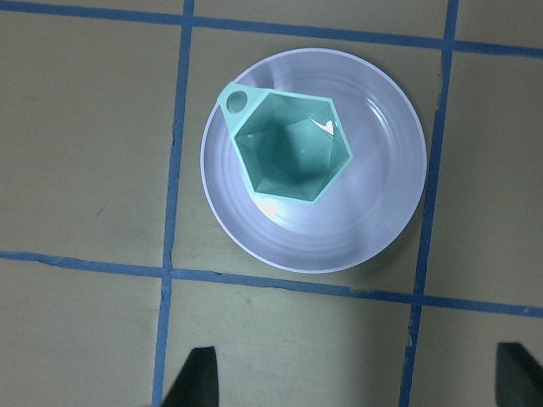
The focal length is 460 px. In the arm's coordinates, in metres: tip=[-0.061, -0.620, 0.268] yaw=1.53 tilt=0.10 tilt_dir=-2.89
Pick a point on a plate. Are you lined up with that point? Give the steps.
Plate: pixel (329, 236)
Where the gripper would land: (342, 247)
Offset right in the picture ≈ -0.011 m
Offset up in the picture ≈ 0.011 m
Picture right, in the arm's axes = (cos(yaw), sin(yaw)) = (cos(1.53), sin(1.53)) = (0.041, 0.999)
Picture up, in the arm's axes = (-sin(yaw), cos(yaw)) = (-0.999, 0.041)
Move = offset right · picture right + offset up · picture up = -0.011 · (0.041, 0.999) + 0.011 · (-0.999, 0.041) = (-0.011, -0.011) m
New position = tip + move = (-0.061, -0.620) + (-0.011, -0.011) = (-0.072, -0.631) m
Distance to move = √((-0.011)² + (-0.011)²) = 0.016 m
Lined up (within 0.02 m)? 0.016 < 0.02, so yes
